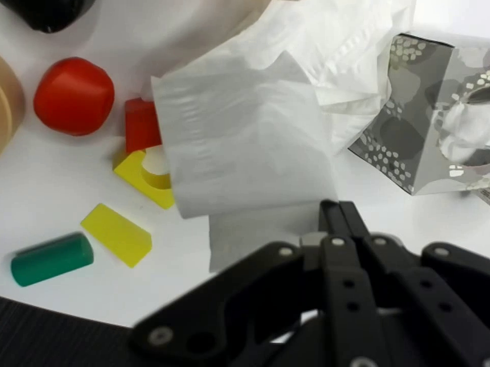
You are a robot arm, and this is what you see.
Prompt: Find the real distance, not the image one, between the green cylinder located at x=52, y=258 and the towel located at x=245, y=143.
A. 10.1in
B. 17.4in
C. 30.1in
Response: A.

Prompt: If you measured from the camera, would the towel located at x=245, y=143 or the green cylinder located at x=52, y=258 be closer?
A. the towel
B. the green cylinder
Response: A.

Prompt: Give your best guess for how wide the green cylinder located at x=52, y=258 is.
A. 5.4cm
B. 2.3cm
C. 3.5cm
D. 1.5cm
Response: C.

